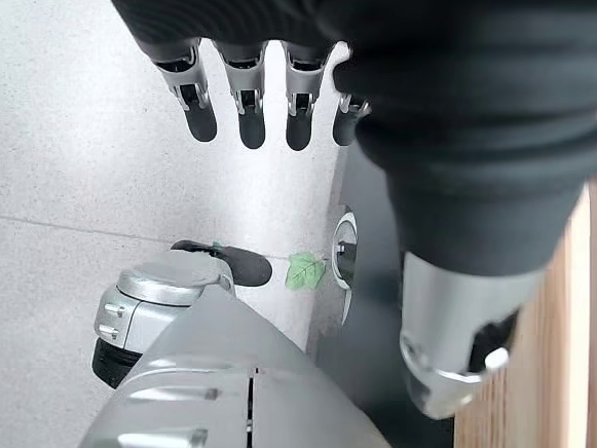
Q: What's the extra depth of the surface at <413, 380> beyond the surface at <445, 245> (inches)?
A: around 1.8 inches
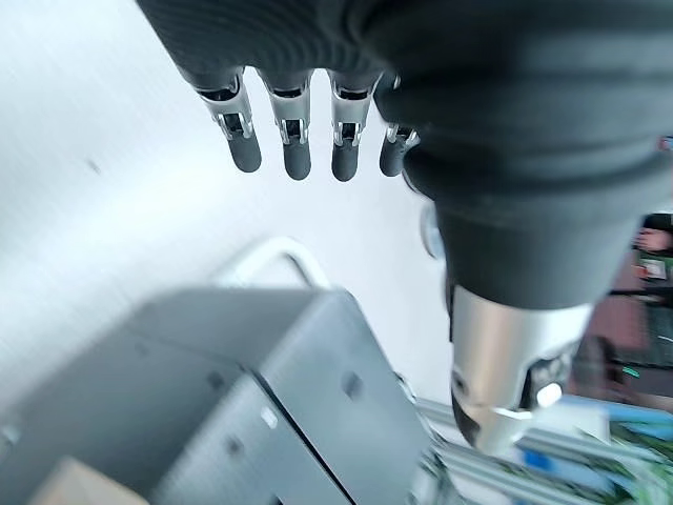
Q: What's the extra depth of the surface at <104, 147> beyond the surface at <417, 79> (inches)?
A: around 17.4 inches
